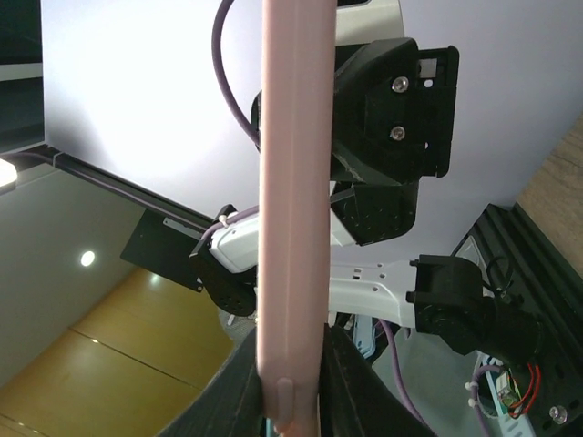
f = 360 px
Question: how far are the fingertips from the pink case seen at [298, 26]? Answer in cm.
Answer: My estimate: 7.6 cm.

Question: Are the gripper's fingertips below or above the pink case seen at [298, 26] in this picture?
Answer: The gripper's fingertips appear below the pink case seen at [298, 26] in the picture.

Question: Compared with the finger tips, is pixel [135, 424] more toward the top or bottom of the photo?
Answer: Pixel [135, 424] is nearer the bottom of the photo than the finger tips.

